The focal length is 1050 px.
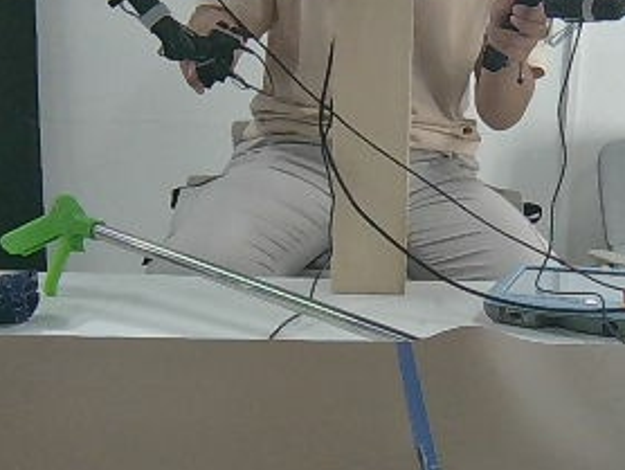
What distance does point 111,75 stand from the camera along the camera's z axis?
2.54 m

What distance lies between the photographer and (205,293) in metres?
1.29

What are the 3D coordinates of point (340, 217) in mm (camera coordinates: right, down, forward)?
(35, -22, 1289)

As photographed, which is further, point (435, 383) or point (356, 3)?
point (356, 3)

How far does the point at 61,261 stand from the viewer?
1.27 metres

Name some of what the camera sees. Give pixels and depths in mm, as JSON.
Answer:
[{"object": "person", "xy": [466, 39], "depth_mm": 1753}]

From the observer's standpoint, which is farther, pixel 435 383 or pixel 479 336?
pixel 479 336

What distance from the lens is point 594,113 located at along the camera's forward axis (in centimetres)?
259.3

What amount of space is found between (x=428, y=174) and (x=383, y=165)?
0.43 meters

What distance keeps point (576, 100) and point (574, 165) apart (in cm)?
16.0

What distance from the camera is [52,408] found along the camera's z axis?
1.877 feet

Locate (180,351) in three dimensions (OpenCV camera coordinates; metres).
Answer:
(-0.084, 0.076, 0.682)

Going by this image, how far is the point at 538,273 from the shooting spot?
50.50 inches

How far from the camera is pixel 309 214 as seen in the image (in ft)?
5.15

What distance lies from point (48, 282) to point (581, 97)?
5.527ft

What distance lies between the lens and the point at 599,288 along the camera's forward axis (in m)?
1.20

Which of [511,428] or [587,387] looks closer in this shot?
[511,428]

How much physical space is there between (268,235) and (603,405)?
3.264 feet
